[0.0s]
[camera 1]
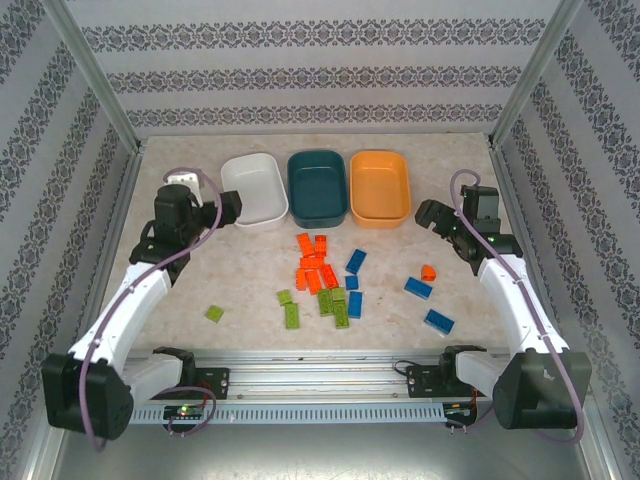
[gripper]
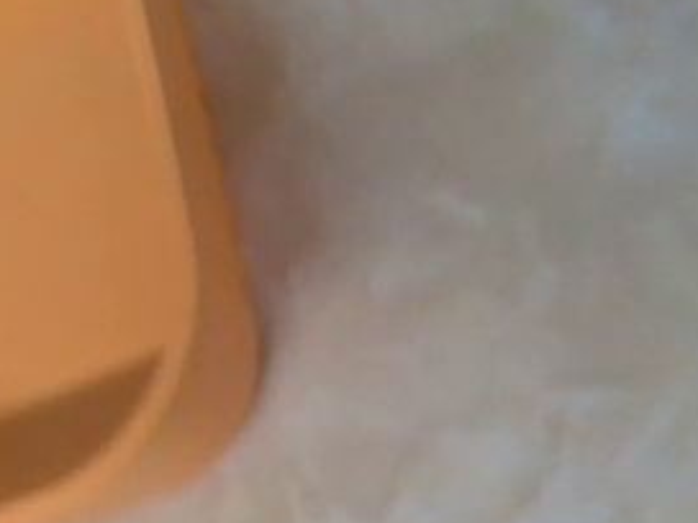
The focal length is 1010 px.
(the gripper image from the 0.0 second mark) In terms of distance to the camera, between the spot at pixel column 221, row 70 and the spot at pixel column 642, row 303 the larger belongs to the spot at pixel column 221, row 70.
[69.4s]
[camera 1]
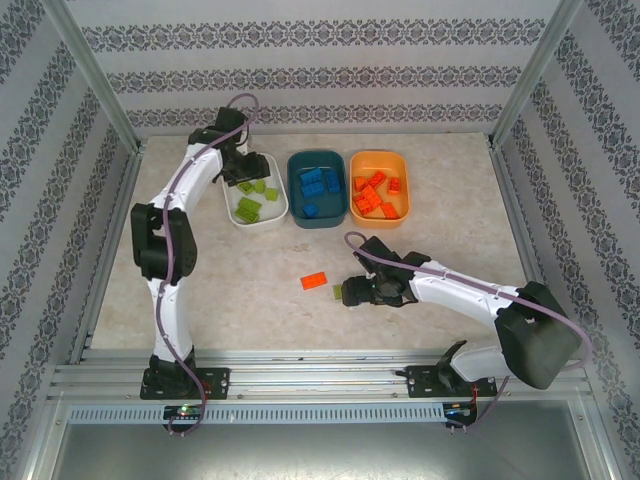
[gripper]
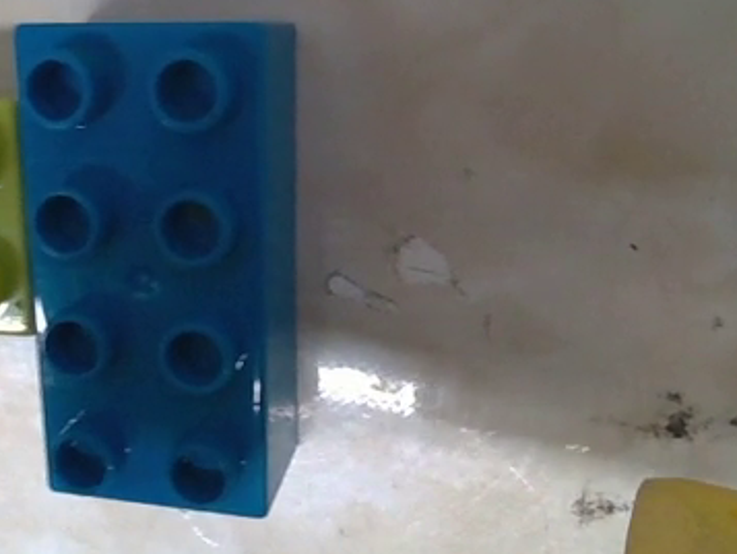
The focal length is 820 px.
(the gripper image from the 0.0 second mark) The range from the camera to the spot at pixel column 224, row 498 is 275 millimeters.
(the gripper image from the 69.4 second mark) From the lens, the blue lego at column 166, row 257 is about 97 millimeters away.
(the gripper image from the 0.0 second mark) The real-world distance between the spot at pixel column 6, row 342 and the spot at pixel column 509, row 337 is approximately 156 millimeters.
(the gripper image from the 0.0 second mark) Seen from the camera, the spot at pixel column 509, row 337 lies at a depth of 264 millimeters.
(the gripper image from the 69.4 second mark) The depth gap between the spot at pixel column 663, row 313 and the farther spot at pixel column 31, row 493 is 22 millimeters.
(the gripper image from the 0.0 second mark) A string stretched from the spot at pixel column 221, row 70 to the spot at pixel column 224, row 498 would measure 134 millimeters.
